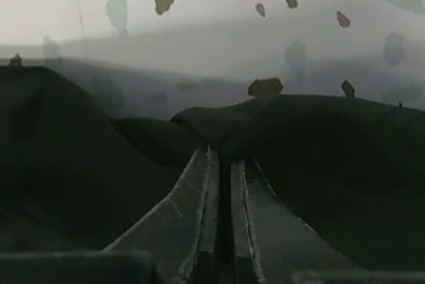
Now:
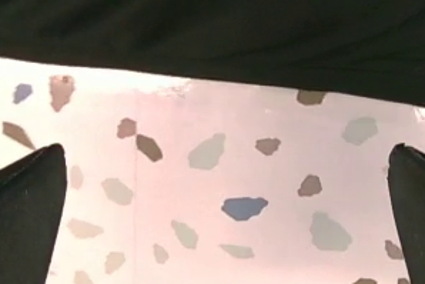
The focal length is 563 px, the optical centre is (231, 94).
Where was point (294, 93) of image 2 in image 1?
out of view
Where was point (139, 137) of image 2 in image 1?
out of view
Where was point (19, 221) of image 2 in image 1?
on the gripper
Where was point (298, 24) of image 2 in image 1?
out of view
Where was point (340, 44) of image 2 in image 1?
out of view
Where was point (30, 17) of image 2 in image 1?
out of view
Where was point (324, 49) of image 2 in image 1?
out of view
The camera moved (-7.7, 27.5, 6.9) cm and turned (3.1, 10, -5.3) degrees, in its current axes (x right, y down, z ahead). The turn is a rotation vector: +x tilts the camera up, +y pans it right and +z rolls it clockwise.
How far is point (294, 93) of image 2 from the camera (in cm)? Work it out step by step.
Same point in image 1: out of view, so can't triangulate
Estimated depth ≈ 22.2 cm
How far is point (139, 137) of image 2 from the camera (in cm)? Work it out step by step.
Same point in image 1: out of view, so can't triangulate
Estimated depth ≈ 24.0 cm
